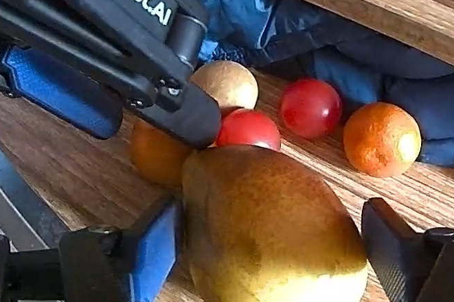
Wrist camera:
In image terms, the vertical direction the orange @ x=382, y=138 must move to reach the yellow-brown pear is down.
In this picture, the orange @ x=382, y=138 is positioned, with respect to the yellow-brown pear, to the right.
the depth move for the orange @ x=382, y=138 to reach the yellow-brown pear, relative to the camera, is closer
